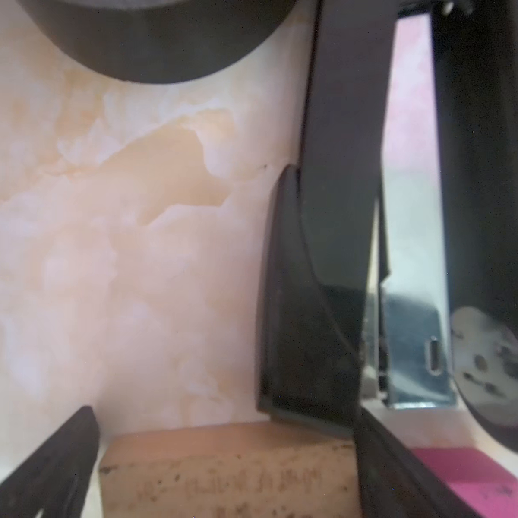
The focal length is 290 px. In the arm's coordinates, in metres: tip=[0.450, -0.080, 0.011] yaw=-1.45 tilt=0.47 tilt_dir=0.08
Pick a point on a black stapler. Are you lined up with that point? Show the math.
Black stapler: pixel (488, 224)
Where the gripper would land: (221, 421)
Error right in the picture ≈ 0.062 m
Error up in the picture ≈ 0.057 m
Picture right, in the arm's axes = (cos(yaw), sin(yaw)) = (cos(-1.45), sin(-1.45)) = (0.121, -0.993)
Picture up, in the arm's axes = (-sin(yaw), cos(yaw)) = (0.993, 0.121)
Move = error right · picture right + error up · picture up = 0.062 · (0.121, -0.993) + 0.057 · (0.993, 0.121) = (0.064, -0.055) m
Goal = tip + move = (0.450, -0.080) + (0.064, -0.055) = (0.514, -0.135) m
Length of the move = √(0.064² + (-0.055)²) = 0.084 m
Lined up (within 0.02 m)? 0.084 ≥ 0.02, so no
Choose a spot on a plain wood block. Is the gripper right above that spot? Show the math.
Plain wood block: pixel (228, 471)
Where the gripper would land: (221, 421)
Error right in the picture ≈ 0.001 m
Error up in the picture ≈ -0.007 m
Picture right, in the arm's axes = (cos(yaw), sin(yaw)) = (cos(-1.45), sin(-1.45)) = (0.121, -0.993)
Picture up, in the arm's axes = (-sin(yaw), cos(yaw)) = (0.993, 0.121)
Move = error right · picture right + error up · picture up = 0.001 · (0.121, -0.993) + (-0.007) · (0.993, 0.121) = (-0.007, -0.002) m
Goal = tip + move = (0.450, -0.080) + (-0.007, -0.002) = (0.443, -0.082) m
Length of the move = √((-0.007)² + (-0.002)²) = 0.007 m
Lined up (within 0.02 m)? 0.007 < 0.02, so yes
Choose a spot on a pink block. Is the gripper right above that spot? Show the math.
Pink block: pixel (465, 475)
Where the gripper would land: (221, 421)
Error right in the picture ≈ 0.071 m
Error up in the picture ≈ -0.010 m
Picture right, in the arm's axes = (cos(yaw), sin(yaw)) = (cos(-1.45), sin(-1.45)) = (0.121, -0.993)
Picture up, in the arm's axes = (-sin(yaw), cos(yaw)) = (0.993, 0.121)
Move = error right · picture right + error up · picture up = 0.071 · (0.121, -0.993) + (-0.010) · (0.993, 0.121) = (-0.001, -0.072) m
Goal = tip + move = (0.450, -0.080) + (-0.001, -0.072) = (0.449, -0.152) m
Length of the move = √((-0.001)² + (-0.072)²) = 0.072 m
Lined up (within 0.02 m)? 0.072 ≥ 0.02, so no
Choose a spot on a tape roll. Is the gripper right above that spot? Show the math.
Tape roll: pixel (156, 40)
Where the gripper would land: (221, 421)
Error right in the picture ≈ -0.017 m
Error up in the picture ≈ 0.106 m
Picture right, in the arm's axes = (cos(yaw), sin(yaw)) = (cos(-1.45), sin(-1.45)) = (0.121, -0.993)
Picture up, in the arm's axes = (-sin(yaw), cos(yaw)) = (0.993, 0.121)
Move = error right · picture right + error up · picture up = -0.017 · (0.121, -0.993) + 0.106 · (0.993, 0.121) = (0.103, 0.030) m
Goal = tip + move = (0.450, -0.080) + (0.103, 0.030) = (0.553, -0.050) m
Length of the move = √(0.103² + 0.030²) = 0.107 m
Lined up (within 0.02 m)? 0.107 ≥ 0.02, so no
